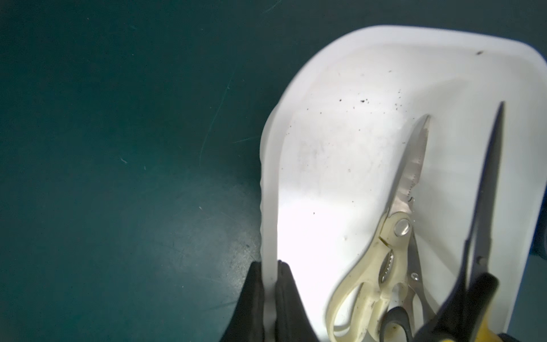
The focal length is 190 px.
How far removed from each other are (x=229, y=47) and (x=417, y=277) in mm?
243

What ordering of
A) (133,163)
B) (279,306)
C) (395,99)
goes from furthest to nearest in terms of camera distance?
(133,163) → (395,99) → (279,306)

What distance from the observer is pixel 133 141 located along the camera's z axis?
160 millimetres

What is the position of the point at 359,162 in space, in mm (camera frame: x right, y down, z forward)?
(72, -4, 156)

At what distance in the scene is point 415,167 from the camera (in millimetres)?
154

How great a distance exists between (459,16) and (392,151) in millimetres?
143

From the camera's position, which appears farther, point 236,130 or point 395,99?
point 236,130

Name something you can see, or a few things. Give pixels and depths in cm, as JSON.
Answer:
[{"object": "storage box", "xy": [267, 177], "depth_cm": 8.2}, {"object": "cream shears", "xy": [393, 236], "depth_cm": 16.3}]

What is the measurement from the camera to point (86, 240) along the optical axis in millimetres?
162

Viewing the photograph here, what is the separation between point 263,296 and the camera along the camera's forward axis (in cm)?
7.9

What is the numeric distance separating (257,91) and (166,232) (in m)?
0.140

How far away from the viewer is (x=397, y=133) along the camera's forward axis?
151 mm

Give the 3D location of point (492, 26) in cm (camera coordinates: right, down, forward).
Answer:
(20.8, -12.4, 17.9)

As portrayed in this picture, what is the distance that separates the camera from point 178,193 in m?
0.166

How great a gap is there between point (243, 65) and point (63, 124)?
0.153 m

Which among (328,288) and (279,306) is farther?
(328,288)

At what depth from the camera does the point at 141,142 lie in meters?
0.161

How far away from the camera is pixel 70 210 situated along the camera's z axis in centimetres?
16.0
